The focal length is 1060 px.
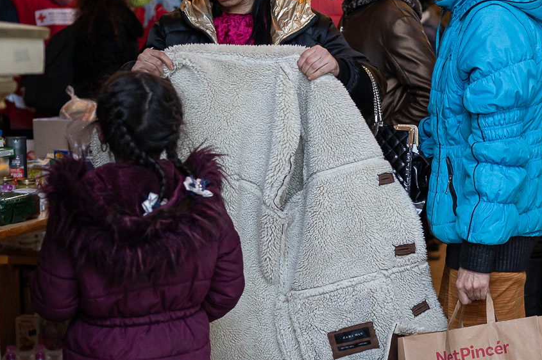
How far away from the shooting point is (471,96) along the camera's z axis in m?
2.31

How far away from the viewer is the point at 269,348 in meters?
2.64

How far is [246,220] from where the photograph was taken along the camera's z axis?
2617 millimetres

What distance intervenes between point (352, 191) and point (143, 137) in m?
0.63

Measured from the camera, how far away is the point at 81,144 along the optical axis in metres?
2.30

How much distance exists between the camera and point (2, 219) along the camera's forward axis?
10.1 ft

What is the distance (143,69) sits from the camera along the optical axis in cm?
260

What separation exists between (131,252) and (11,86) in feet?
2.23

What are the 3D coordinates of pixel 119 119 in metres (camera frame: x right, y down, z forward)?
(-0.30, -0.12, 2.14)

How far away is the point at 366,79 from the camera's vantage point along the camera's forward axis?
2789 mm

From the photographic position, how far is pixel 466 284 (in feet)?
7.85

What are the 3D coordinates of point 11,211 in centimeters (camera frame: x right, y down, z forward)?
(-74, 9, 314)

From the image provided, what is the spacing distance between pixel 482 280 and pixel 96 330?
2.81 ft

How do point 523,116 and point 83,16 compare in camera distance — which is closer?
point 523,116

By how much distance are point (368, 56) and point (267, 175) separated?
0.90 meters

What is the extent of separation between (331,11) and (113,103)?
96.8 inches

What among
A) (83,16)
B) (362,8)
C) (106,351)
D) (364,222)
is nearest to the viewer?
(106,351)

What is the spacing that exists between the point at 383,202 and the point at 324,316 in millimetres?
315

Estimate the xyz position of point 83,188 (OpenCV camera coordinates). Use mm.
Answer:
(-354, 16, 2072)

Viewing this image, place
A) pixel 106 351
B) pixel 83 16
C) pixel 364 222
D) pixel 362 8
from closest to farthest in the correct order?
1. pixel 106 351
2. pixel 364 222
3. pixel 362 8
4. pixel 83 16

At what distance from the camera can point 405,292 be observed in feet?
8.49
